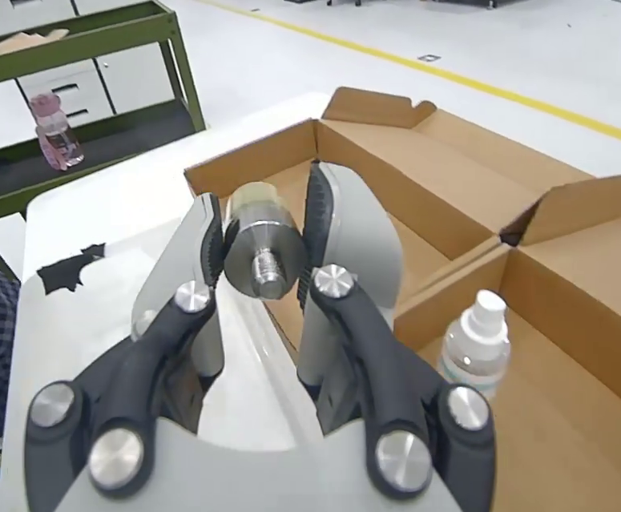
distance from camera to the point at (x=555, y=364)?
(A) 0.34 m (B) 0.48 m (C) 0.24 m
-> A
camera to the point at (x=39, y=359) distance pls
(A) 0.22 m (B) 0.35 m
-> B
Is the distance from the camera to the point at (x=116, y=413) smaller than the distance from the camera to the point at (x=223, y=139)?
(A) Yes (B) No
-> A
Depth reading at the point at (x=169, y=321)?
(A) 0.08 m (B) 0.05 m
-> A
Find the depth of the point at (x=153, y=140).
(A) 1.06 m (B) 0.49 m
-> A
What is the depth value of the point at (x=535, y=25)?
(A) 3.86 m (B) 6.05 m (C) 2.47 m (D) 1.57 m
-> C
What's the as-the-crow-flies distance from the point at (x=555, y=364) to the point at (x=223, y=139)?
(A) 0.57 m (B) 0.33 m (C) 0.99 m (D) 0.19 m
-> A
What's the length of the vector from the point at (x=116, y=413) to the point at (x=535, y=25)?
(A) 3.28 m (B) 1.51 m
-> A
